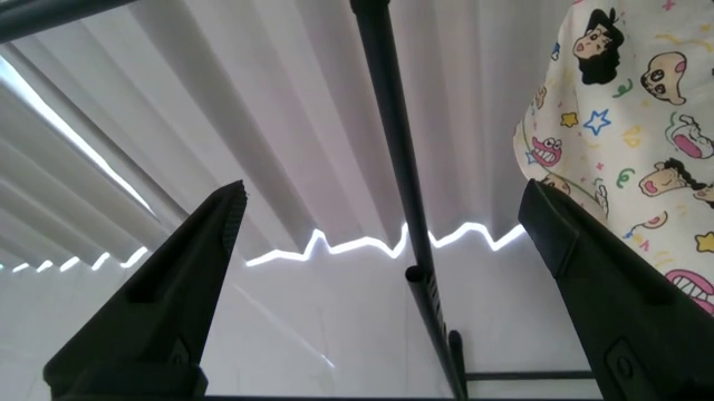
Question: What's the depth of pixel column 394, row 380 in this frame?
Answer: approximately 1.08 meters

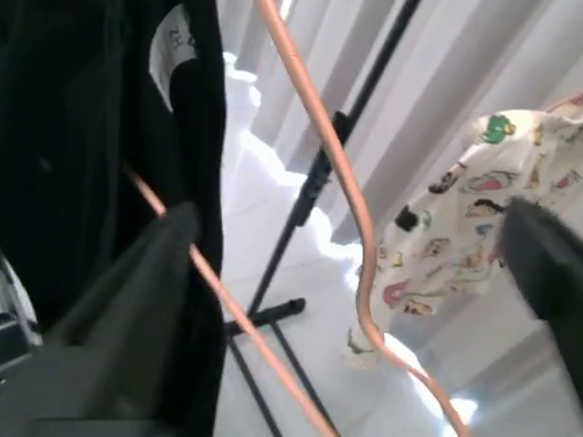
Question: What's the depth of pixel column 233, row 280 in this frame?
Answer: approximately 1.37 meters

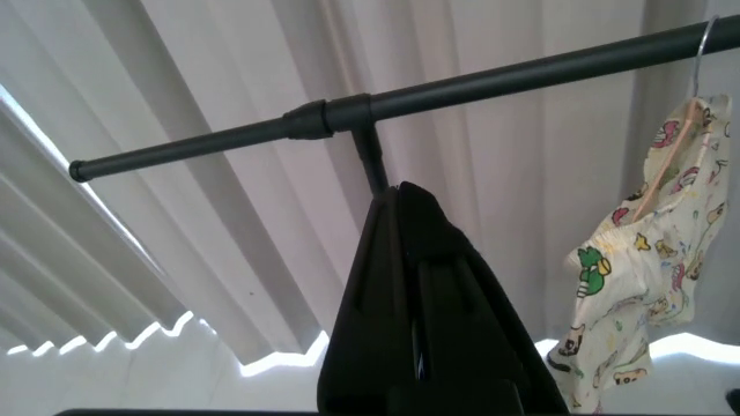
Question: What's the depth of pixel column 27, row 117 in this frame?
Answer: approximately 1.00 meters

